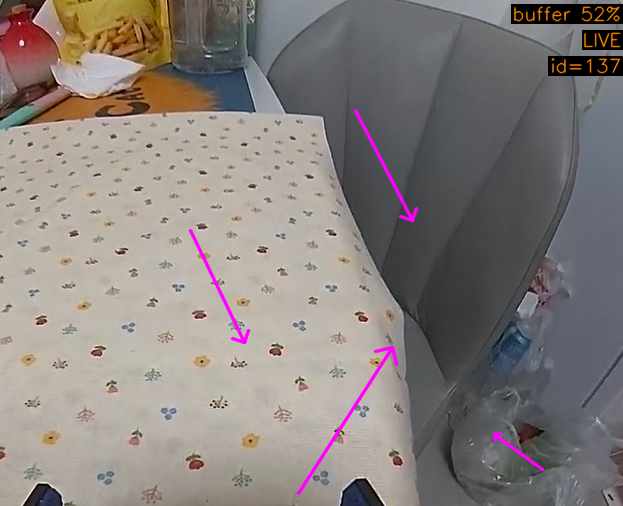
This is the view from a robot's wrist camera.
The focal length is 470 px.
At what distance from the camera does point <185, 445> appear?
180 mm
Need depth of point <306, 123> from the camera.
500 mm
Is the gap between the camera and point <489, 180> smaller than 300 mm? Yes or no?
no
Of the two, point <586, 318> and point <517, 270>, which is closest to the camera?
point <517, 270>
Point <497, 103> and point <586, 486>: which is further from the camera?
point <586, 486>
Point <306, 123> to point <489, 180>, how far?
271 mm
